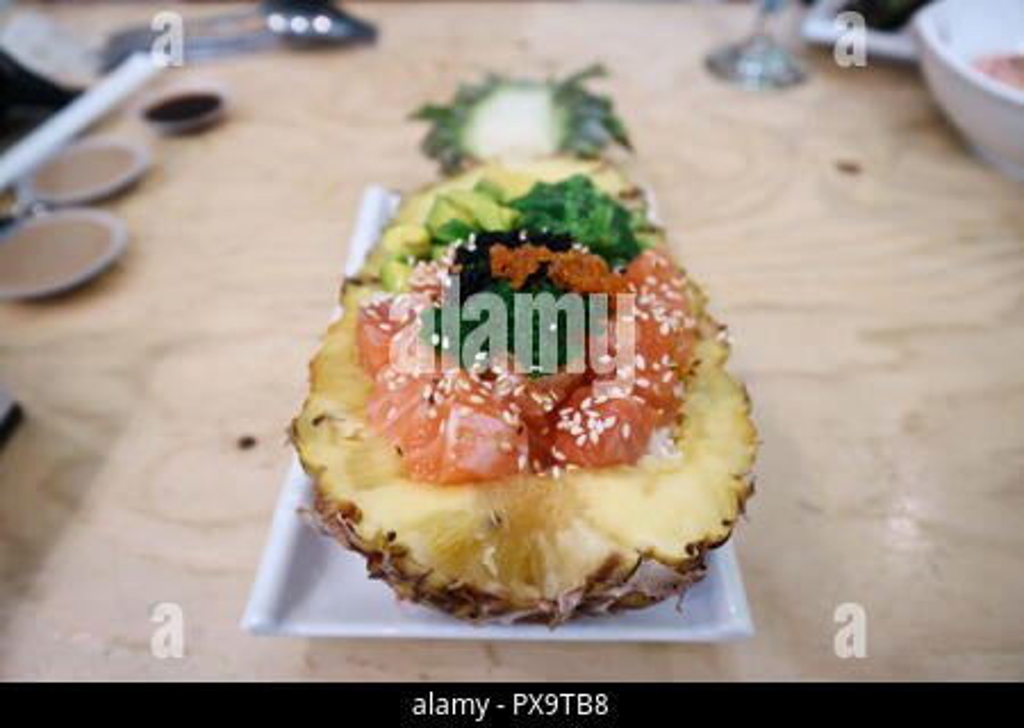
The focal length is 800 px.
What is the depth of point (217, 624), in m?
0.271
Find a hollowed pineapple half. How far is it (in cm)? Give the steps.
Location: (531, 515)
Endpoints: (308, 469), (740, 501)
Apparent span = √((740 - 308)² + (501 - 469)²) = 433 px
Real span ≈ 12.4 cm
Depth = focal length × real span / apparent span = 800 × 12.4 / 433 = 22.9 cm
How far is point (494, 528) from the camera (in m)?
0.228
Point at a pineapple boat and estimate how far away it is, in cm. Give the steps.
Location: (526, 387)
Endpoints: (504, 78), (540, 619)
Apparent span = √((540 - 504)² + (619 - 78)²) = 542 px
Real span ≈ 16.8 cm
Depth = focal length × real span / apparent span = 800 × 16.8 / 542 = 24.8 cm
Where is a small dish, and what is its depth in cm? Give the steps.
Location: (374, 610)
Endpoints: (274, 519), (747, 638)
Apparent span = √((747 - 274)² + (638 - 519)²) = 488 px
Real span ≈ 14.7 cm
Depth = focal length × real span / apparent span = 800 × 14.7 / 488 = 24.1 cm
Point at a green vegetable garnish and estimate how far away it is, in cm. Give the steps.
Location: (581, 219)
Endpoints: (529, 194), (640, 246)
Apparent span = √((640 - 529)² + (246 - 194)²) = 123 px
Real span ≈ 4.6 cm
Depth = focal length × real span / apparent span = 800 × 4.6 / 123 = 29.9 cm
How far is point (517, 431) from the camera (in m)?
0.239
